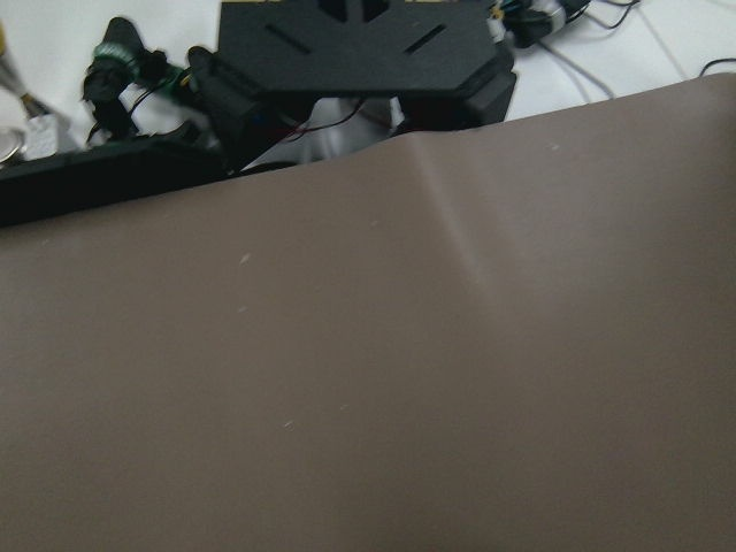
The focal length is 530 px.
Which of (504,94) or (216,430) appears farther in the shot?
(504,94)

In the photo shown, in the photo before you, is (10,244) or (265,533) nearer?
(265,533)

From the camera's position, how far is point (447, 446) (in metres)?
0.358

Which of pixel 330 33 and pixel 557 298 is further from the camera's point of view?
pixel 330 33

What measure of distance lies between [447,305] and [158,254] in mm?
229

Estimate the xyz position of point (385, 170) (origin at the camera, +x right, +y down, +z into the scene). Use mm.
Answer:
(15, -89, 441)

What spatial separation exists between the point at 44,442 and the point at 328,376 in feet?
0.661

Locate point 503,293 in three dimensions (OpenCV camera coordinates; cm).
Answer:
(10.1, 1.2, 39.8)

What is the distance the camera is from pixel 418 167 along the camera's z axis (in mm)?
440

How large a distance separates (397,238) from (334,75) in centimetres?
14.8

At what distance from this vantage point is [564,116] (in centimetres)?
45.6

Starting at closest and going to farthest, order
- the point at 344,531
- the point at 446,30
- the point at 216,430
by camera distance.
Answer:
1. the point at 344,531
2. the point at 216,430
3. the point at 446,30

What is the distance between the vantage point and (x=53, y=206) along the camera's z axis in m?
0.433

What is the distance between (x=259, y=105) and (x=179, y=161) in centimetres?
8.2

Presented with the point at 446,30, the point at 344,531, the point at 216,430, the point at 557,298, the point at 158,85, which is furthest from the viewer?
the point at 158,85

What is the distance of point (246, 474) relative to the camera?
35.6 centimetres

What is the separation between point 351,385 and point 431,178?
0.589 feet

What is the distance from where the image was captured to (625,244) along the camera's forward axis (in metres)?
0.410

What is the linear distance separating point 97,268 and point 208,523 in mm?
211

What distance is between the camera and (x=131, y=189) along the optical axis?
0.438 metres

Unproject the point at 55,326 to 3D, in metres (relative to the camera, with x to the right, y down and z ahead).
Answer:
(-0.234, 0.036, 0.400)

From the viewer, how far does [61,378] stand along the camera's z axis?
385mm

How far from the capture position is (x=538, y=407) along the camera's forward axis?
366mm
